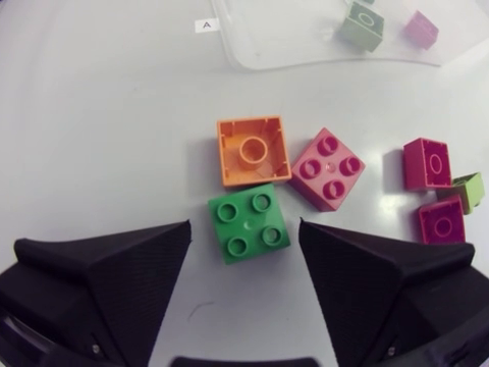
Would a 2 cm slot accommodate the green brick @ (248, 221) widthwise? no
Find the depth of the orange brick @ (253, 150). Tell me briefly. 11.2 cm, roughly.
